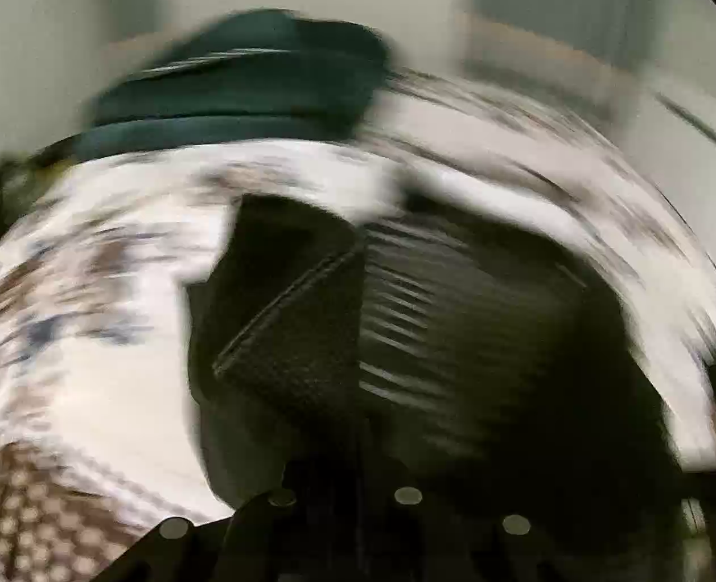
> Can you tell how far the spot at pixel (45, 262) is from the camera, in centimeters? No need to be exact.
From the lens, the spot at pixel (45, 262) is about 44 centimeters away.
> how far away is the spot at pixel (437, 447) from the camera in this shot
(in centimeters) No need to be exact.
Seen from the camera, the spot at pixel (437, 447) lies at a depth of 29 centimeters.
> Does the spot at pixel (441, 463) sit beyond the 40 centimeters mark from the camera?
no
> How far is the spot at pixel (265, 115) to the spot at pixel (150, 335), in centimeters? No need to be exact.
Taking depth into account, the spot at pixel (265, 115) and the spot at pixel (150, 335) are 60 centimeters apart.
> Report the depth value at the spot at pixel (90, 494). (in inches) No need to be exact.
The estimated depth of the spot at pixel (90, 494) from the camera is 8 inches.
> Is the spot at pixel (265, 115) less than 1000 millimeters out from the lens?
yes
